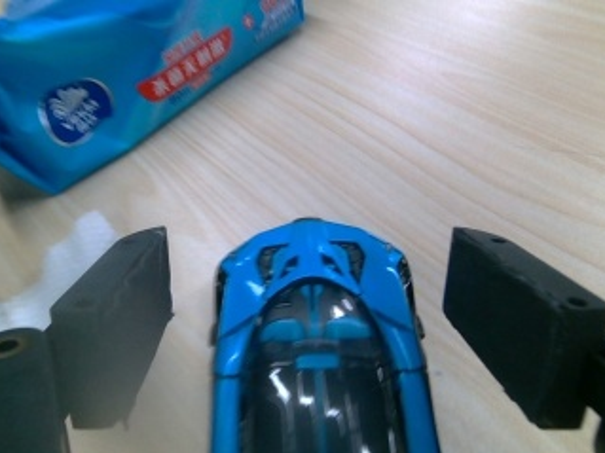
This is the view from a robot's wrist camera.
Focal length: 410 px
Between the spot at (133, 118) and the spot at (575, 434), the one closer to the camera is the spot at (575, 434).
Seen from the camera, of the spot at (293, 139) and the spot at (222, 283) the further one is the spot at (293, 139).
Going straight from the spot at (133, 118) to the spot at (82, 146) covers 2.9 centimetres.
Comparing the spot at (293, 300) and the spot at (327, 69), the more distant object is the spot at (327, 69).
